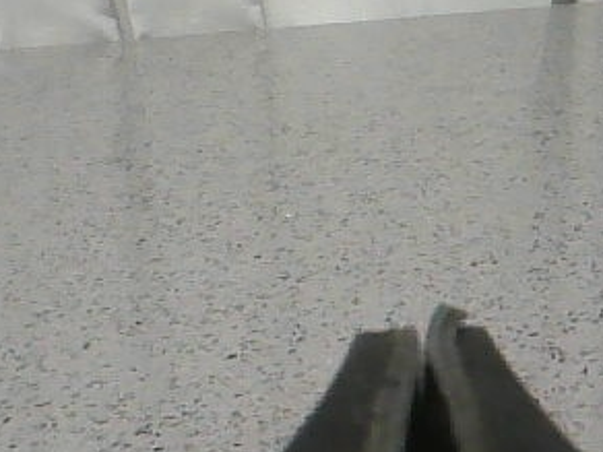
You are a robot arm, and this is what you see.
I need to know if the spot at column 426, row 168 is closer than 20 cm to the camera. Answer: no
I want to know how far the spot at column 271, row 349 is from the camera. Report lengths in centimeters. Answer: ~30.9 cm
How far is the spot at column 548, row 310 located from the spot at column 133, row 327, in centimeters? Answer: ~13.1 cm
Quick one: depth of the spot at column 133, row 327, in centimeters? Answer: ~33.4 cm
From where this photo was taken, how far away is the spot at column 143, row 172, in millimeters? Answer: ~459 mm
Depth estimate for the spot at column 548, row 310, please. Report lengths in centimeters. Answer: ~30.8 cm
